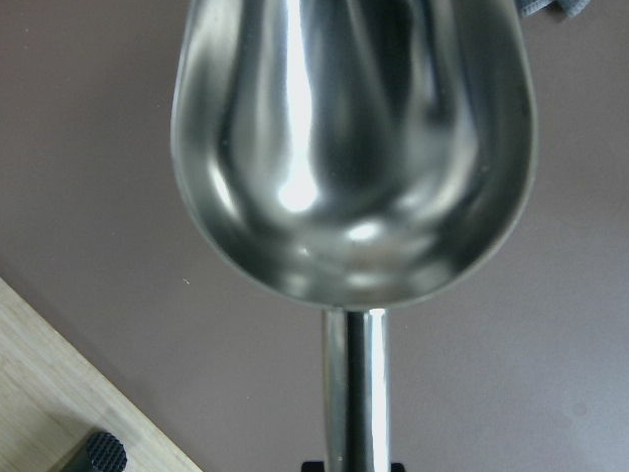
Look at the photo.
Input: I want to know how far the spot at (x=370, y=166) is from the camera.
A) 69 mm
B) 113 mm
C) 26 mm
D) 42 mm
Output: B
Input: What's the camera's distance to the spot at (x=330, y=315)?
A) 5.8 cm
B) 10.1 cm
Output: B
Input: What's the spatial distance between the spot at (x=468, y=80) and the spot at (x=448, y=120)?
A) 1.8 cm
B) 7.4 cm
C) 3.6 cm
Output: A
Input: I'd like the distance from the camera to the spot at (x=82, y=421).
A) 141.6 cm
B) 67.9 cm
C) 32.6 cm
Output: C
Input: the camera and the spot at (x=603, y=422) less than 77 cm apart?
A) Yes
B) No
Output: A
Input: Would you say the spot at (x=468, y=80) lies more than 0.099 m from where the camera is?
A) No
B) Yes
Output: B
